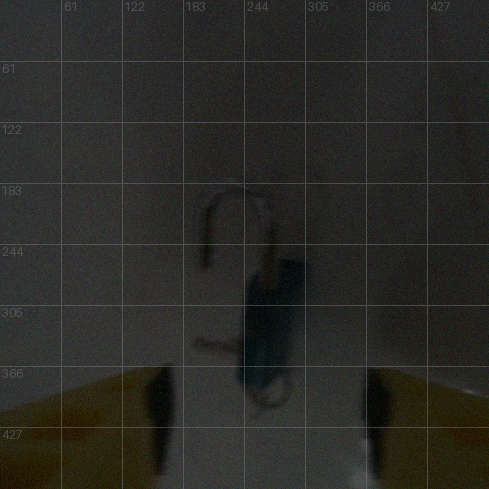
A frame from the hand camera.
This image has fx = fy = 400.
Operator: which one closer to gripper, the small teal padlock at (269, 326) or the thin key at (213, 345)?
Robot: Closest is the small teal padlock.
